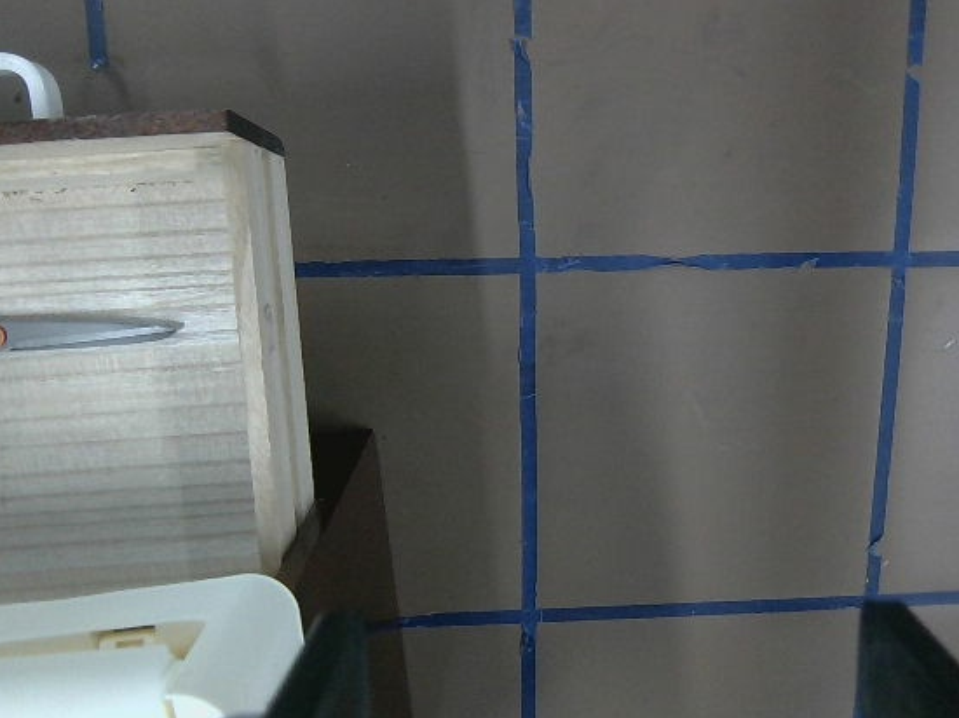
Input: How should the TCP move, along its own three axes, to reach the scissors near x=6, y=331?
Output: 264 millimetres to the left, 38 millimetres up and 220 millimetres forward
